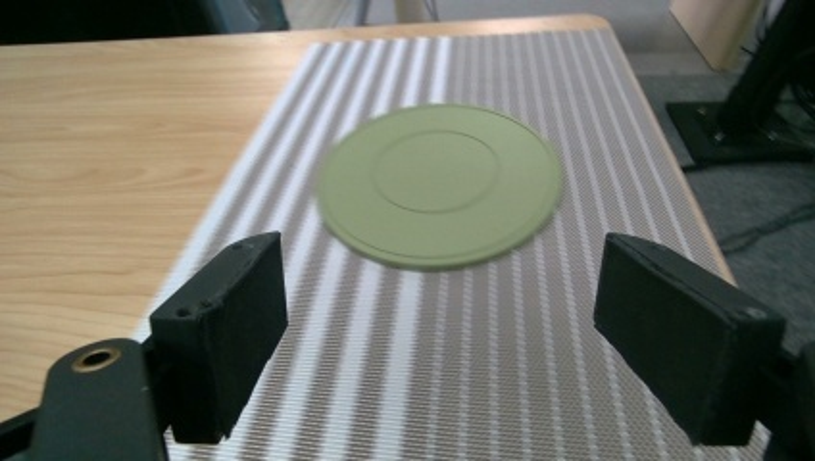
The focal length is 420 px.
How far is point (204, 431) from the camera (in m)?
0.067
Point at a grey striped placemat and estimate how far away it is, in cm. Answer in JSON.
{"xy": [454, 363], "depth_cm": 19.3}
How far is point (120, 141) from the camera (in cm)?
35.5
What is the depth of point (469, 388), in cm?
18.4
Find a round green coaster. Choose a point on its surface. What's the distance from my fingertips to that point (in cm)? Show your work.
Where the fingertips would meet: pixel (439, 254), depth ≈ 11.2 cm
Round green coaster: pixel (439, 185), depth ≈ 26.9 cm
Forward = object depth - fingertip depth = 26.9 - 11.2 = 15.7 cm
Right of the fingertips ≈ 1.2 cm
Down from the fingertips ≈ -3.5 cm
Straight-line distance = √(forward² + right² + down²) = √(15.7² + 1.2² + (-3.5)²) = 16.1 cm
